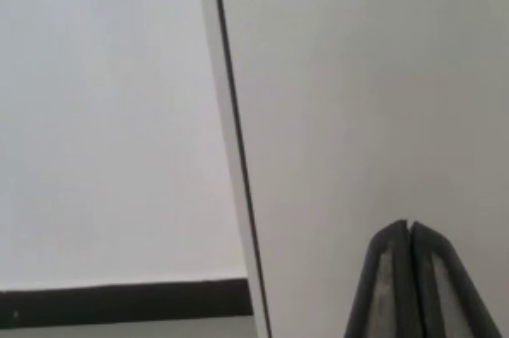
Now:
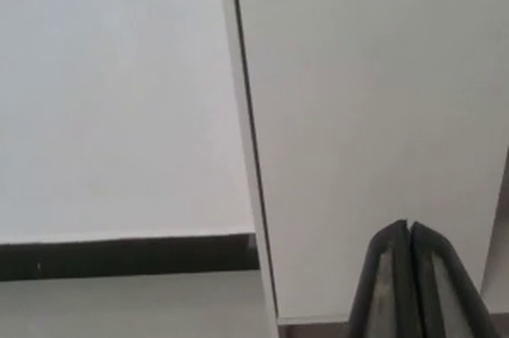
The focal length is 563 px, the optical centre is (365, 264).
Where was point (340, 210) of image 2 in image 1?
[348, 283]
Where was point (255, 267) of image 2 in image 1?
[249, 312]
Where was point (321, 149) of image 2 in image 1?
[326, 218]
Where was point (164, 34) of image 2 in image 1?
[148, 67]
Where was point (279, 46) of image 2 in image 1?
[273, 104]
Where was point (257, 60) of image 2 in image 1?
[246, 121]
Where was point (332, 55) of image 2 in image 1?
[338, 113]
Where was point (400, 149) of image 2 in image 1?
[419, 216]
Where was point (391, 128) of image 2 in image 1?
[410, 194]
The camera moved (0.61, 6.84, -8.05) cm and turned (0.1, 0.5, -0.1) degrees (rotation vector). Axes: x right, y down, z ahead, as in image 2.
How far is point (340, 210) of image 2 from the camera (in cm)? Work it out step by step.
Same point in image 1: (348, 283)
Lens distortion: small
Corrected for the turn = (348, 283) rotated by (-0.1, -0.5, 0.1) degrees = (343, 284)
Parallax in y = 284 − 210 = 74 px
Pixels from centre = 284 − 264 = 20 px
Depth = (focal length × move down − pixels from centre × move ahead) ÷ parallax = (563 × 6.84 − 20 × (-8.05)) ÷ 74 = (3850.92 − (-161)) ÷ 74 = 4011.92 ÷ 74 = 54.2 cm
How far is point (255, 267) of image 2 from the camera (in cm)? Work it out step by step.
Same point in image 1: (249, 312)
Lens distortion: small
Corrected for the turn = (249, 312) rotated by (-0.1, -0.5, 0.1) degrees = (244, 313)
Parallax in y = 313 − 267 = 46 px
Pixels from centre = 313 − 264 = 49 px
Depth = (focal length × move down − pixels from centre × move ahead) ÷ parallax = (563 × 6.84 − 49 × (-8.05)) ÷ 46 = (3850.92 − (-394.45)) ÷ 46 = 4245.37 ÷ 46 = 92.3 cm
